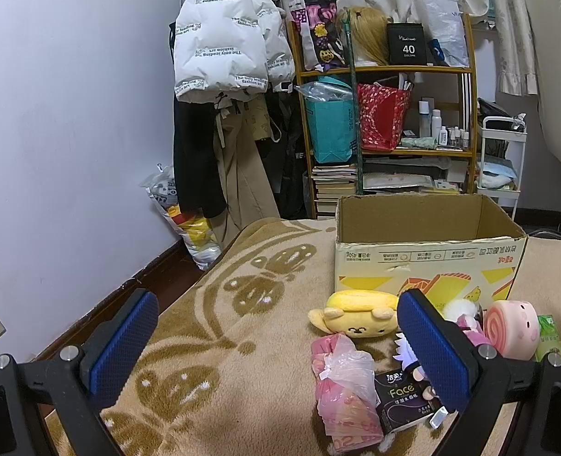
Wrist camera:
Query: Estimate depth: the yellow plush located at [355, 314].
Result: 270 mm
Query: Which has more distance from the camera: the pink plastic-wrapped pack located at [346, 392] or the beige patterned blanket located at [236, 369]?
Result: The beige patterned blanket
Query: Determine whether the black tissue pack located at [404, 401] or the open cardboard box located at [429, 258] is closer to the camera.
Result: The black tissue pack
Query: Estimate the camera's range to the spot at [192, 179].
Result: 1017 mm
